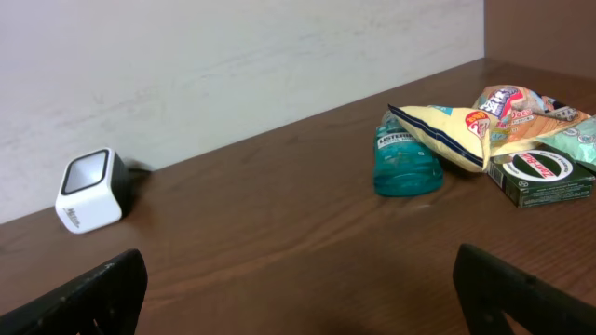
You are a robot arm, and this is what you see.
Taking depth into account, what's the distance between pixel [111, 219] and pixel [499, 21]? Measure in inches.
30.4 inches
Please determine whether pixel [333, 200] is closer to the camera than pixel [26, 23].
yes
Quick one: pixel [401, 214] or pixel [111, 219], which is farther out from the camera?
pixel [111, 219]
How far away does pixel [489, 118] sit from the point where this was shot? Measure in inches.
12.4 inches
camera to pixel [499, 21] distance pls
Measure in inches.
22.5 inches
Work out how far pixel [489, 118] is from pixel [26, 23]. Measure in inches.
25.5 inches
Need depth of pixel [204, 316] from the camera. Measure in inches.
11.3 inches
